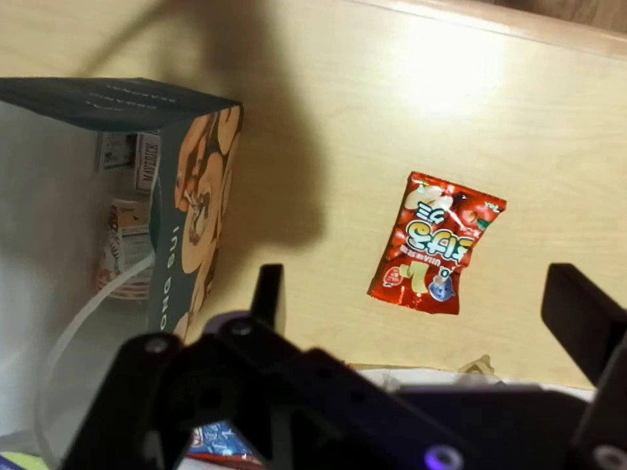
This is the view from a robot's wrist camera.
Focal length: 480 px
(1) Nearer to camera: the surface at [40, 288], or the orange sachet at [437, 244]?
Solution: The surface at [40, 288] is closer.
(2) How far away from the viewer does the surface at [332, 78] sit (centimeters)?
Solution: About 46.9 centimeters.
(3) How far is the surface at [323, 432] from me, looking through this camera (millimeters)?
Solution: The depth is 85 millimeters.
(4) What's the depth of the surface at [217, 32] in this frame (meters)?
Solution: Estimated at 0.462 meters.
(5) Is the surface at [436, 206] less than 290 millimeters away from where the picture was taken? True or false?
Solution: false
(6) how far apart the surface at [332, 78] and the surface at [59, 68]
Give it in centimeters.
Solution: It comes to 26.9 centimeters.
